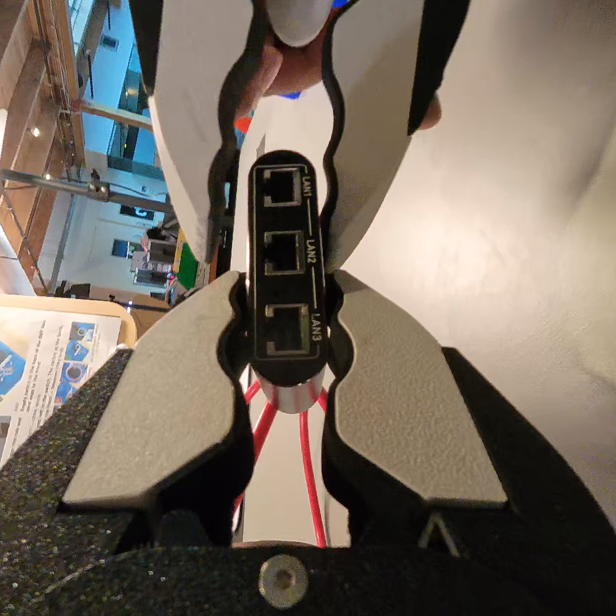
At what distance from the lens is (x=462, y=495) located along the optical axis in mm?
65

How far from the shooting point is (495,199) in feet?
0.583

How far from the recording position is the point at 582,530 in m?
0.061

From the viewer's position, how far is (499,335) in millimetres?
165

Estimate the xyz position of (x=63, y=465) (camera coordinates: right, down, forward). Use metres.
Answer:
(-0.041, 0.026, 0.065)

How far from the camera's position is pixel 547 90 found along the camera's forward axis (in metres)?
0.162

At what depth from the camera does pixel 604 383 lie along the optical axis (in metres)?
0.127

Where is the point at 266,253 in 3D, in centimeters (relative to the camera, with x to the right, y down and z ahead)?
(-1.3, -1.6, 11.6)

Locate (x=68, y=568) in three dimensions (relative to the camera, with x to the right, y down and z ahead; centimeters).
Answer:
(-3.3, 3.5, 5.2)

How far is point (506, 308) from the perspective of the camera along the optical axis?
0.163m

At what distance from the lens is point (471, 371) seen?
89 mm

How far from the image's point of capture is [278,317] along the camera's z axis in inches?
4.25
